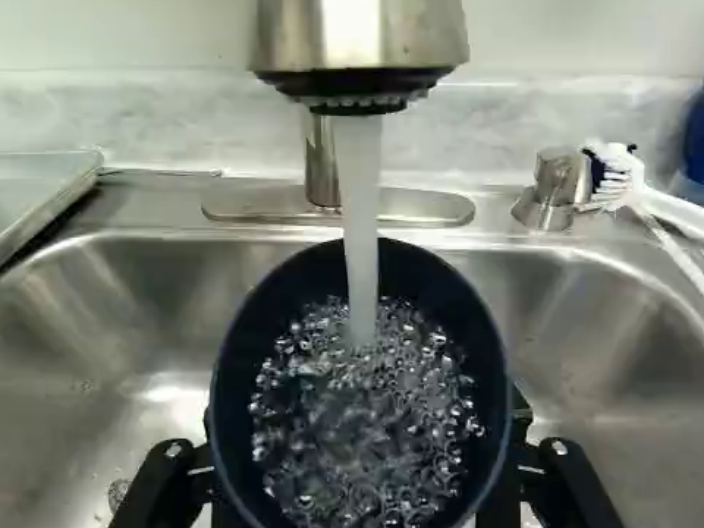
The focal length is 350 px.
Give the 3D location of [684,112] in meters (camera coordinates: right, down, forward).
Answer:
(0.328, -0.150, 0.338)

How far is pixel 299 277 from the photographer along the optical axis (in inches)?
5.10

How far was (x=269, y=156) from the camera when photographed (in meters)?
0.40

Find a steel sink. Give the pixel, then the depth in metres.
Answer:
(72, 360), 0.332 metres

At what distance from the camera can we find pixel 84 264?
12.83 inches

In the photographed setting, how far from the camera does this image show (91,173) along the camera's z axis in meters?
0.37

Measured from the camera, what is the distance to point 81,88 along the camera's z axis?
14.91 inches

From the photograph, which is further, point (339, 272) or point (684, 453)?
point (684, 453)

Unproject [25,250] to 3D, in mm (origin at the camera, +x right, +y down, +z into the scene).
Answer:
(-282, -12, 310)

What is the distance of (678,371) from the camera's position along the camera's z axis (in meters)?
0.24

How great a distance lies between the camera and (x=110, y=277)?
13.28 inches

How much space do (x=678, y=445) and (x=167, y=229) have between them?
444 millimetres

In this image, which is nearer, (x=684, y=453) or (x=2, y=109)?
(x=684, y=453)

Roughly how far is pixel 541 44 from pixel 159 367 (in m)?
0.52

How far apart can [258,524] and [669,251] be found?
364 millimetres

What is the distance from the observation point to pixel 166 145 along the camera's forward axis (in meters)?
0.41

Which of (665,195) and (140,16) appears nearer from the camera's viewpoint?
(665,195)

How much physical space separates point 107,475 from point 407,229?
0.39 meters
